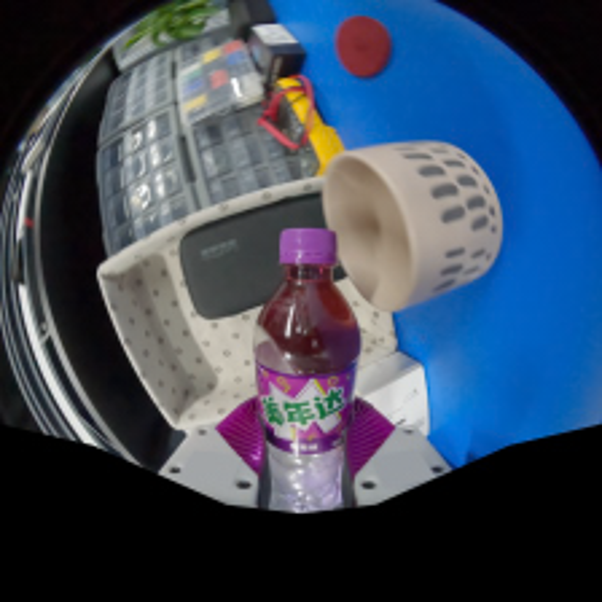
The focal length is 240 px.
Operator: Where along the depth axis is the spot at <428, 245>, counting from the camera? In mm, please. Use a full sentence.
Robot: The distance between the lens and the spot at <428, 245> is 85 millimeters.
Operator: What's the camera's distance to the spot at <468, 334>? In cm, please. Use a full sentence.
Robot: From the viewpoint of this photo, the spot at <468, 334> is 16.7 centimeters away.
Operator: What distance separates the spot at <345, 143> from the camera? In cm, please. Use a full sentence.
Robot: The spot at <345, 143> is at a depth of 23.4 centimeters.
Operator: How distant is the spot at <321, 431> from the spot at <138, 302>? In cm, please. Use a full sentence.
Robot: Going straight from the spot at <138, 302> to the spot at <321, 431> covers 30.9 centimeters.
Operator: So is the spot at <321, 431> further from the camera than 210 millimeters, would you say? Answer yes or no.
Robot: No
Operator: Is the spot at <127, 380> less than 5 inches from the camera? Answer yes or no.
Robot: No
